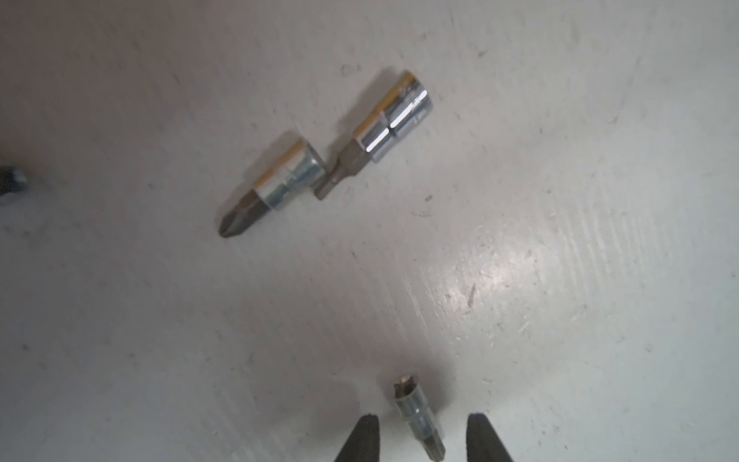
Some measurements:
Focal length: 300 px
(1) How far off is the white table at [605, 243] from whoever took this picture? In centimeters, please. Write numbers in words.
Solution: Ten centimetres.
(2) Straight-line distance, the spot at pixel [322, 97] to the white table at [605, 243]? In centimeters, please. Write numbers in words.
Solution: Ten centimetres.
(3) The spot at pixel [541, 33] and the spot at pixel [716, 104]: distance? In centimeters, please. Write numbers in words.
Solution: Seven centimetres.
(4) What's the distance to the spot at pixel [322, 97] from the camera position? In centimeters, please. Write numbers in words.
Solution: Nine centimetres.
(5) Tell me the distance from the camera to the spot at pixel [153, 426]. In centimeters, please. Write numbers in words.
Solution: Ten centimetres.
(6) Determine whether the spot at pixel [476, 45] is located at a distance greater than 4 centimetres from the camera.
Solution: Yes.
(7) From this vantage point, how far off is the spot at pixel [451, 266]? In centimeters, please. Write numbers in words.
Solution: Ten centimetres.
